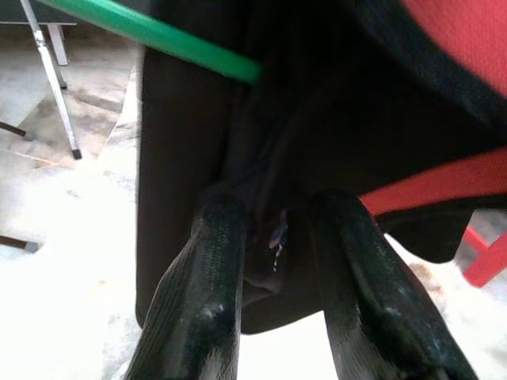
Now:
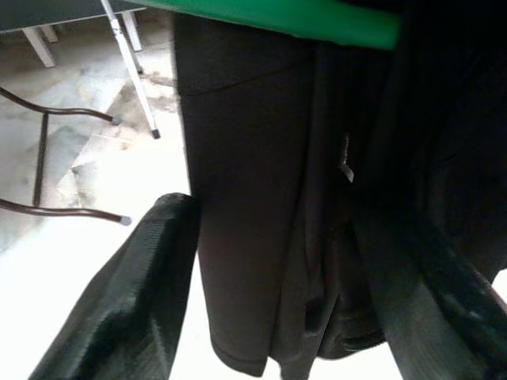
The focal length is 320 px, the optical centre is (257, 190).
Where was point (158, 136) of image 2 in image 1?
[79, 157]
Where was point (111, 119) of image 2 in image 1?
[24, 133]
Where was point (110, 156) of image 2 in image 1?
[19, 174]
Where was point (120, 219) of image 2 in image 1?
[24, 245]
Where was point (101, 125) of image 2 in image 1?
[11, 139]
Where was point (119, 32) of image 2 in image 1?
[42, 44]
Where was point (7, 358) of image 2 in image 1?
out of view
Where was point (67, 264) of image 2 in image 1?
out of view
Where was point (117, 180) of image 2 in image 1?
[25, 201]
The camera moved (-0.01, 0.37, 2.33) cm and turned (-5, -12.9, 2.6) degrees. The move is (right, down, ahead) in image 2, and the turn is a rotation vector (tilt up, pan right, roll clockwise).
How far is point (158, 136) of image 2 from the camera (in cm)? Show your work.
In image 1: (79, 157)
Lens distortion: small
Without the rotation = (79, 157) rotated by (5, 12.9, -2.6) degrees = (161, 139)
Parallax in x = 161 - 158 = 3 px, too small to triangulate
Depth ≈ 106.8 cm
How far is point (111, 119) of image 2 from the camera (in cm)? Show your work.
In image 1: (24, 133)
Lens distortion: small
Without the rotation = (24, 133) rotated by (5, 12.9, -2.6) degrees = (115, 121)
Parallax in x = 115 - 111 = 4 px, too small to triangulate
Depth ≈ 109.0 cm
